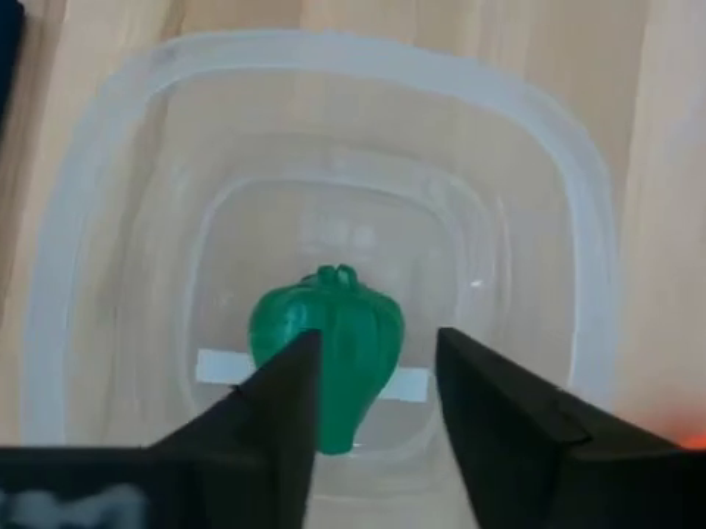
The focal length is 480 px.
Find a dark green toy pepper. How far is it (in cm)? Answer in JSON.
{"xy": [331, 303], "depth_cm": 14.3}
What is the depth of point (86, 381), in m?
0.180
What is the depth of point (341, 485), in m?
0.179
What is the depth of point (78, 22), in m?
0.188
